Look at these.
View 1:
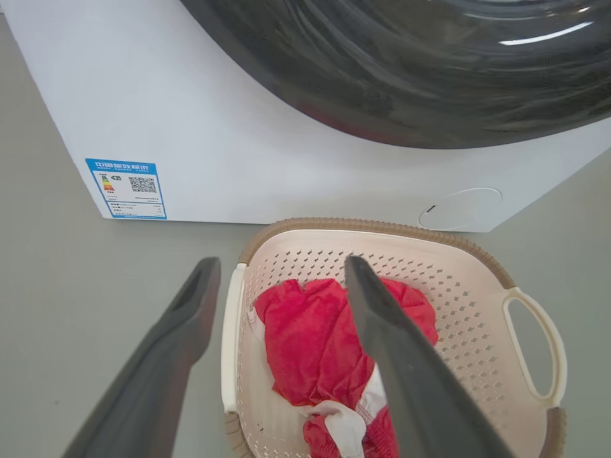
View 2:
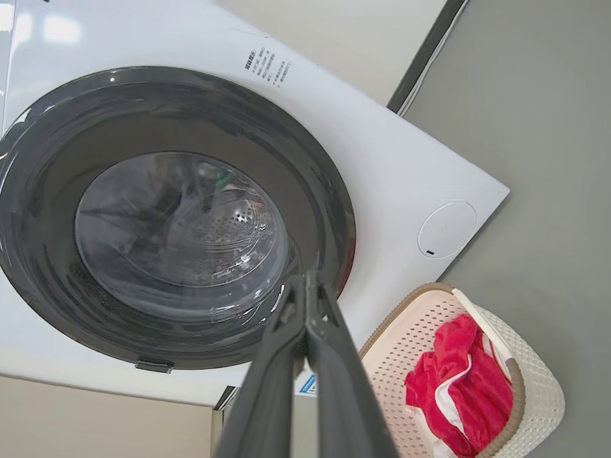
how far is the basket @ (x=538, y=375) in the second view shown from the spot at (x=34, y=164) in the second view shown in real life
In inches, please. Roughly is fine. 24 inches
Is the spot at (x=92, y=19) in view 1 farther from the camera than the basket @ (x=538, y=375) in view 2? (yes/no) no
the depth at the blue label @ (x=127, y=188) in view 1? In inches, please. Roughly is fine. 14 inches
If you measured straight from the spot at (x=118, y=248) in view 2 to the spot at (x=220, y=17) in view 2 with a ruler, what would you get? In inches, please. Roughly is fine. 14 inches
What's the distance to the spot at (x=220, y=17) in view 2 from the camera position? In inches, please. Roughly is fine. 13 inches
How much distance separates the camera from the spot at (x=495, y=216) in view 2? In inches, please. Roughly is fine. 22 inches
